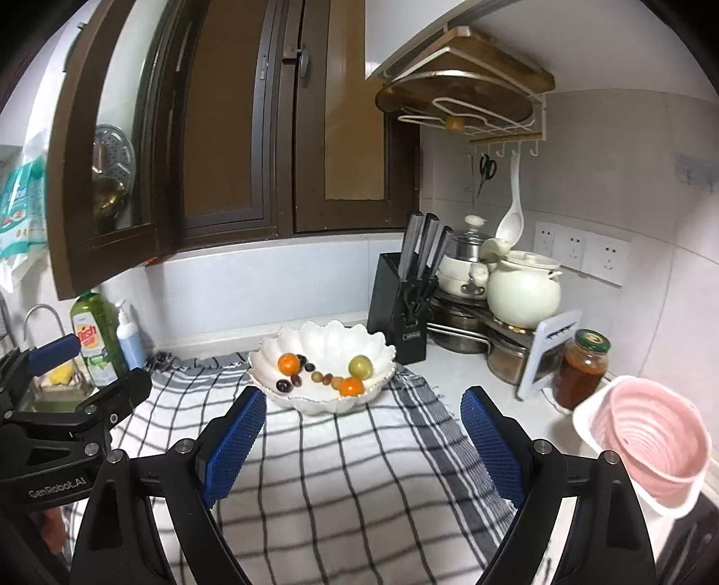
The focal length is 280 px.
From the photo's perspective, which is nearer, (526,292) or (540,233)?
(526,292)

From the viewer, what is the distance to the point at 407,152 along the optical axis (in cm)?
68.4

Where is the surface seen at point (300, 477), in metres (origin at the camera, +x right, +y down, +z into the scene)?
(-0.087, 0.232, 0.327)

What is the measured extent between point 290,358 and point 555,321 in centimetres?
50.7

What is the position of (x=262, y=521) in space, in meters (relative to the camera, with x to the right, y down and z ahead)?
(-0.125, 0.262, 0.252)

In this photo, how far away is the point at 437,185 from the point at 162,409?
841 millimetres

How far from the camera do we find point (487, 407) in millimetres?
96

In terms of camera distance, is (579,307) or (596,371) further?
(579,307)

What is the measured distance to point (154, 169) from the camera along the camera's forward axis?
0.407 m

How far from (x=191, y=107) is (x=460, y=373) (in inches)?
38.29

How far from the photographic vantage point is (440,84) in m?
0.326

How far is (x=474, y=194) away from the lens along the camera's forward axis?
24.12 inches

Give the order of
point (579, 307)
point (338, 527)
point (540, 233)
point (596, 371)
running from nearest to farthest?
1. point (338, 527)
2. point (596, 371)
3. point (579, 307)
4. point (540, 233)

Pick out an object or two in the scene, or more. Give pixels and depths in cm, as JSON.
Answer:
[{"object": "fruits", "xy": [326, 380], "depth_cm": 52.1}, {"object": "white bowl", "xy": [330, 335], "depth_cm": 63.3}]

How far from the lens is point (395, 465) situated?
350 millimetres

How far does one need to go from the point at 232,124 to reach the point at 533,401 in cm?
97.7

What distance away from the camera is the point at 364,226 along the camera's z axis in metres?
0.722

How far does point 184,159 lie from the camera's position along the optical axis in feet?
1.799
